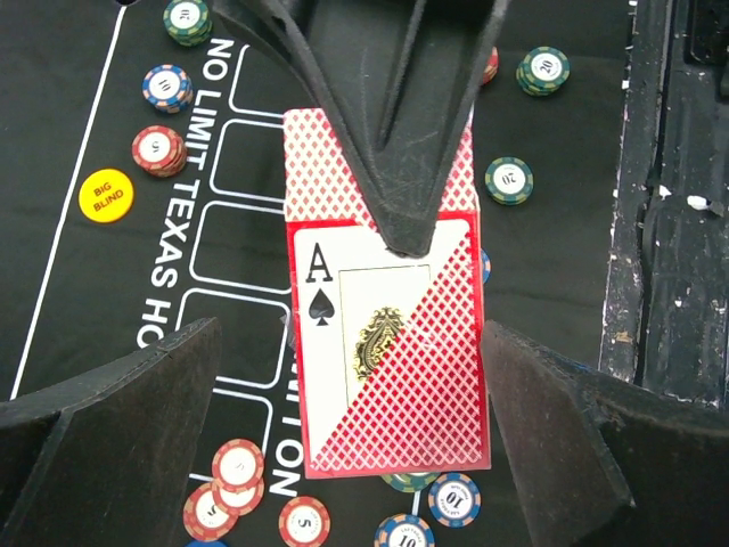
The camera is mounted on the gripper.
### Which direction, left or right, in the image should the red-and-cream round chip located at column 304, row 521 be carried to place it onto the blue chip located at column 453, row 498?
Right

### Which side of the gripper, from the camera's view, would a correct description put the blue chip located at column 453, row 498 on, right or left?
Right

